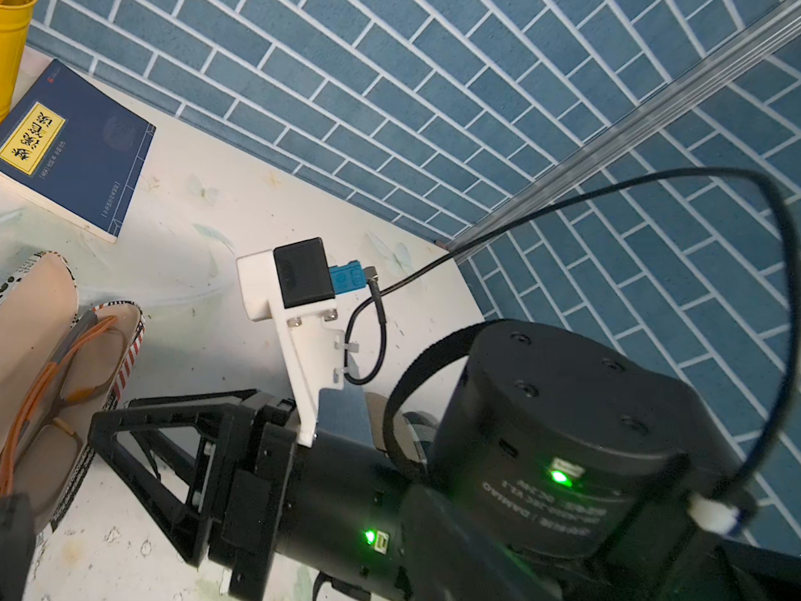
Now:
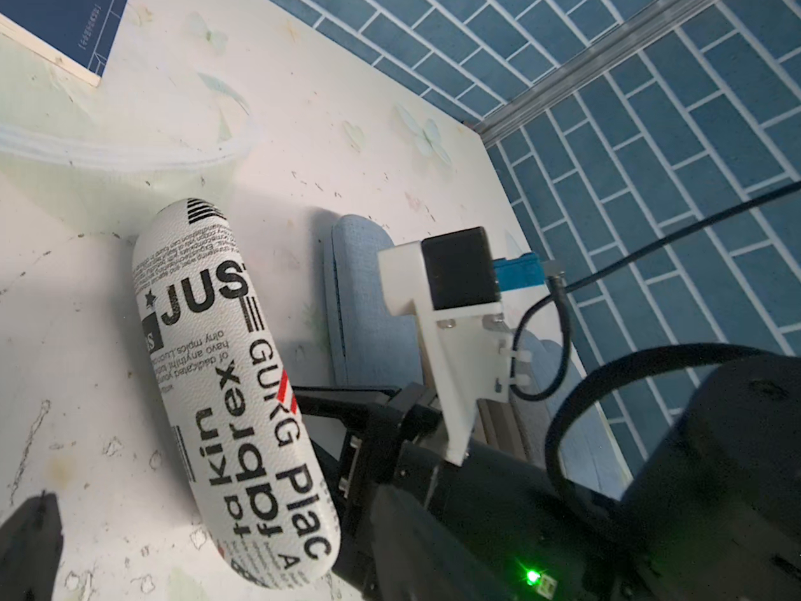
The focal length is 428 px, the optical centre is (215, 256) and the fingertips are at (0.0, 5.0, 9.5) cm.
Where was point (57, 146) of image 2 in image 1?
[82, 292]
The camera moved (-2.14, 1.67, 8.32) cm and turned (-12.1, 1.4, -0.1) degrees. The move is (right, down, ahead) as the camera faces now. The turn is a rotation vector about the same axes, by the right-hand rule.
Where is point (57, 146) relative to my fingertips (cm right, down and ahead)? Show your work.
In image 1: (82, 292)
Lens distortion: small, but non-square pixels can throw off triangulation
Depth ≈ 25.6 cm
Right of the camera ≈ -9.5 cm
Down from the camera ≈ -6.2 cm
From the fingertips = (right, down, depth) - fingertips = (-9.5, -6.2, 25.6) - (0.0, 5.0, 9.5) = (-9.5, -11.2, 16.1) cm
Would closing now pinch that exact spot? no
